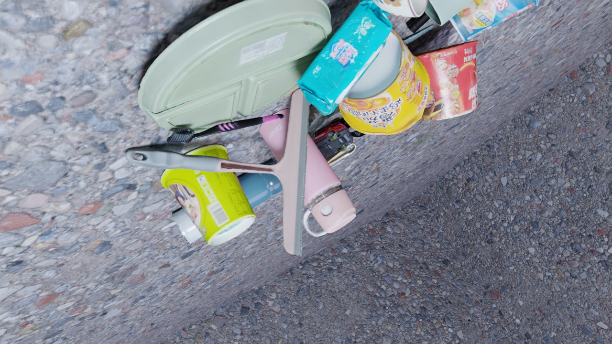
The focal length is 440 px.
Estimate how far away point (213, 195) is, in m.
0.605
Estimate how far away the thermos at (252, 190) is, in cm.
81.9
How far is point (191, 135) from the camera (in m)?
0.542
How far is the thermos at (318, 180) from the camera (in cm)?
68.4
